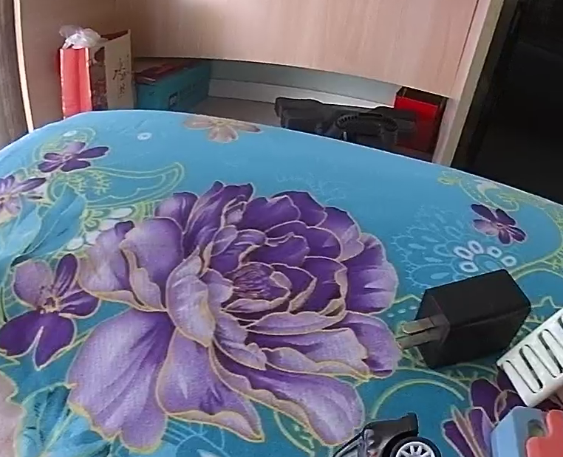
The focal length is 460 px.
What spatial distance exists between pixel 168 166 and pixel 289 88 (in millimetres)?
1363

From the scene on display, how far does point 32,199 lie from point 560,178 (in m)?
1.248

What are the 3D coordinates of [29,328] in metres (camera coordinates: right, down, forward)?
(-0.144, 0.045, 0.226)

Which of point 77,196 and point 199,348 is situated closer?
point 199,348

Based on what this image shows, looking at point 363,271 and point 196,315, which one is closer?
point 196,315

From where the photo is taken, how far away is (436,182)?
357mm

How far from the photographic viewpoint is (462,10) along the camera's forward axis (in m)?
1.139

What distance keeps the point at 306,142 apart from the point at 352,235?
143 mm

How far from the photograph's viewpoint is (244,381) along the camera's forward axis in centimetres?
20.2

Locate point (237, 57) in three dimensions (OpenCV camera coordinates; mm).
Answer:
(-166, -580, 1457)

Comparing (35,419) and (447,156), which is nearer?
(35,419)

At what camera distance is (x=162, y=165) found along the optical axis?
368 mm

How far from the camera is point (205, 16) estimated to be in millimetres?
1402

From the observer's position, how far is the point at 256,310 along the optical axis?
239mm

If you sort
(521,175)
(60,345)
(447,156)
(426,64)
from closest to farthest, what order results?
(60,345)
(447,156)
(521,175)
(426,64)

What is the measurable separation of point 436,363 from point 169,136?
31.4 cm

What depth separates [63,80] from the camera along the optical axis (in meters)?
1.214

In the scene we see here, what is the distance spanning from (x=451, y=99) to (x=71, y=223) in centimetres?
110.9

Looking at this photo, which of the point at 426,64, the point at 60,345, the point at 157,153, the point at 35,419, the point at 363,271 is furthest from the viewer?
the point at 426,64

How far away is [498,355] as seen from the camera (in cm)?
22.1

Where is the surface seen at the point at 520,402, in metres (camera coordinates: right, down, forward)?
(0.122, 0.086, 0.196)

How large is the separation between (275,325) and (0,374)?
153mm

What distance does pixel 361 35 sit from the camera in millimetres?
1285
